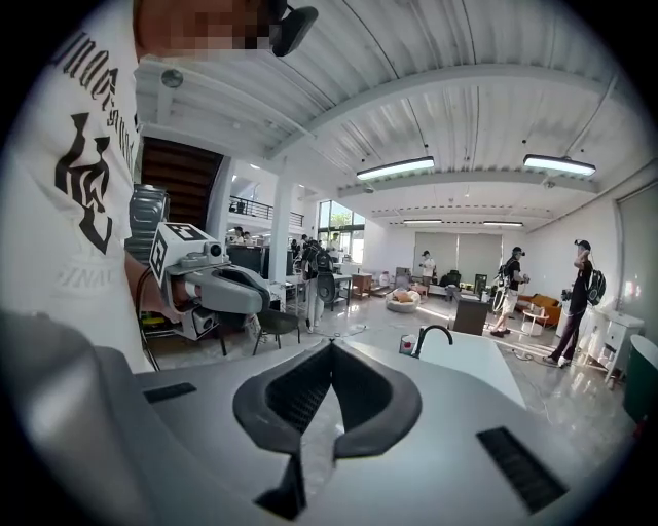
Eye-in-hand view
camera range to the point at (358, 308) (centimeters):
373.7
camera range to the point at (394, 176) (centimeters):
274.5
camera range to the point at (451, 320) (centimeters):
219.9
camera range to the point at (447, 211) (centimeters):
378.4
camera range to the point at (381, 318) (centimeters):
315.7
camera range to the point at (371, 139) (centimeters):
183.8
